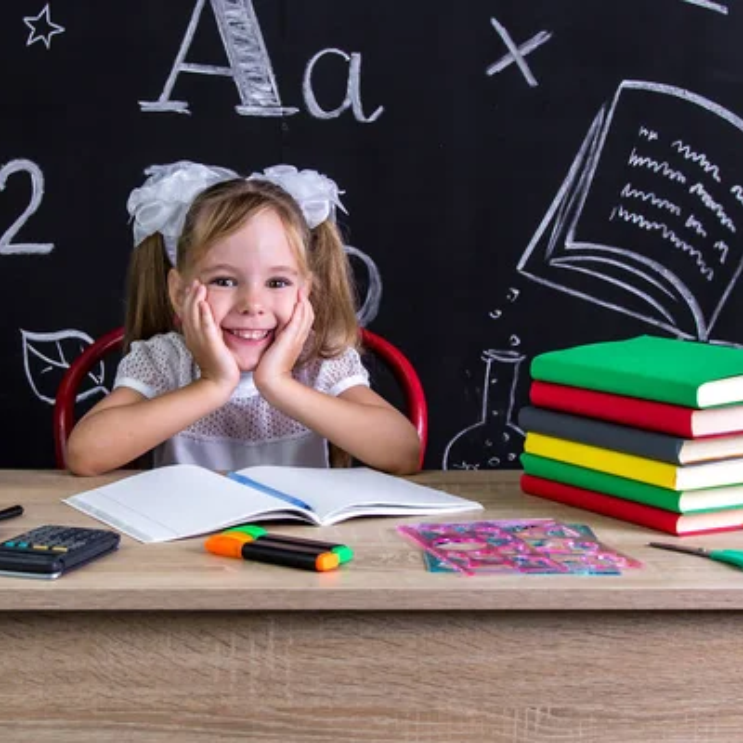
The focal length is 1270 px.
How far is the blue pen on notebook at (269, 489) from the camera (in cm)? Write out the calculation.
Opposite edges: (228, 473), (312, 509)
Real size across the line of sight ≈ 10.5 cm
Apparent size = √((312 − 228)² + (509 − 473)²) = 91 px
Distance = focal length × real size ÷ apparent size = 1270 × 10.5 ÷ 91 = 146.5 cm
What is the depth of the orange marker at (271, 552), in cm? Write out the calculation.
Opposite edges: (204, 541), (339, 564)
Real size across the line of sight ≈ 12.8 cm
Apparent size = √((339 − 204)² + (564 − 541)²) = 137 px
Distance = focal length × real size ÷ apparent size = 1270 × 12.8 ÷ 137 = 118.7 cm
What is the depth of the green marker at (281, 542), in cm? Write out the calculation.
Opposite edges: (232, 527), (353, 558)
Real size across the line of sight ≈ 11.9 cm
Apparent size = √((353 − 232)² + (558 − 527)²) = 125 px
Distance = focal length × real size ÷ apparent size = 1270 × 11.9 ÷ 125 = 120.9 cm
